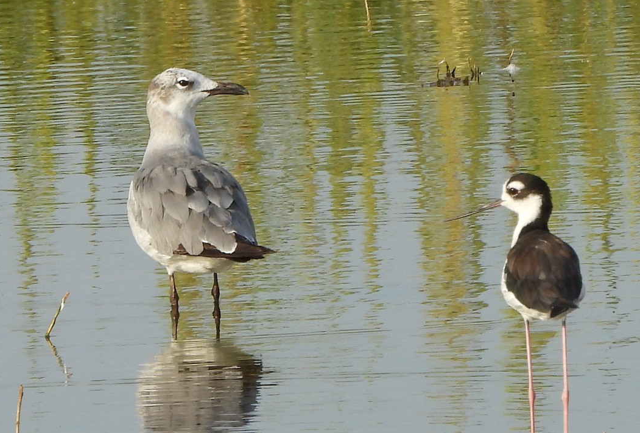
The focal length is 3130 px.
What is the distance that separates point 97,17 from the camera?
44870mm

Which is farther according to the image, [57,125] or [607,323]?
[57,125]

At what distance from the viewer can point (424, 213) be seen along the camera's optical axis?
2205cm

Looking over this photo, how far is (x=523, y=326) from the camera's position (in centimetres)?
1719

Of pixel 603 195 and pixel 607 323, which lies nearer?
pixel 607 323

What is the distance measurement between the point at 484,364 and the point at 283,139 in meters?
11.7

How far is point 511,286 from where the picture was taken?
48.5ft

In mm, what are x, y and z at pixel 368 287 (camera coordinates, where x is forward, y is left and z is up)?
(18939, -295, -433)

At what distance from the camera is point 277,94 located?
104ft

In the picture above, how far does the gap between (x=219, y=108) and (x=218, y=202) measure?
13.0 m

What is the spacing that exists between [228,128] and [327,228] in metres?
7.53

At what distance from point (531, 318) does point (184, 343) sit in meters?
3.01

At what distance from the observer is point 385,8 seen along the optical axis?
43.3 meters

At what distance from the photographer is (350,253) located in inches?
803

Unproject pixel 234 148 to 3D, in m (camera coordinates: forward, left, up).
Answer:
(27.11, 0.74, 0.59)

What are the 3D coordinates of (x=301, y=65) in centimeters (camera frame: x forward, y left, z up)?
(3509, 21, 170)

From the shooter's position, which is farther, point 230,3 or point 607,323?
point 230,3

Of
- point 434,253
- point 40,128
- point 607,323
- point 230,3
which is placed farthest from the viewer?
point 230,3

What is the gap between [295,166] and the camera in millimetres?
25374

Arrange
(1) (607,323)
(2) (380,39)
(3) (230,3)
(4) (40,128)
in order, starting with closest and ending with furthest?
(1) (607,323), (4) (40,128), (2) (380,39), (3) (230,3)

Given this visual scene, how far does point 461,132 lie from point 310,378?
11.6 meters

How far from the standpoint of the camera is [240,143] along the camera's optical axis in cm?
2745

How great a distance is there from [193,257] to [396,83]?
1449 cm
